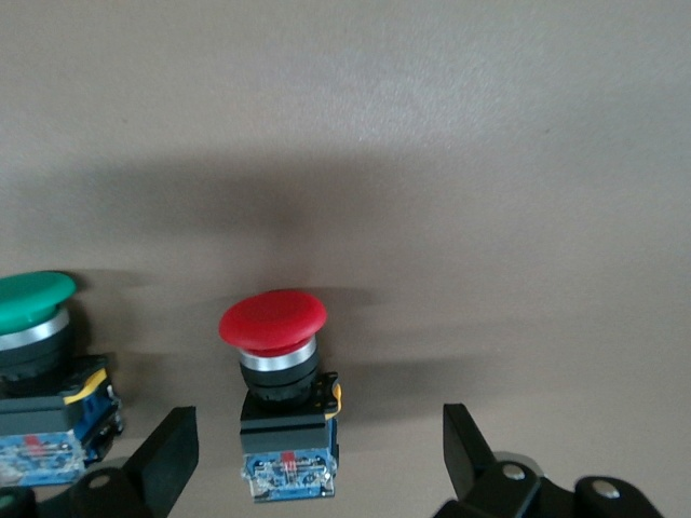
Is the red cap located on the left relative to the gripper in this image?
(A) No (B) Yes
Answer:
(B) Yes
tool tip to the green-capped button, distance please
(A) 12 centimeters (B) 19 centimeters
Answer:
(A) 12 centimeters
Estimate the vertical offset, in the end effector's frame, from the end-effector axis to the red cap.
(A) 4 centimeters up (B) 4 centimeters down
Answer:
(A) 4 centimeters up
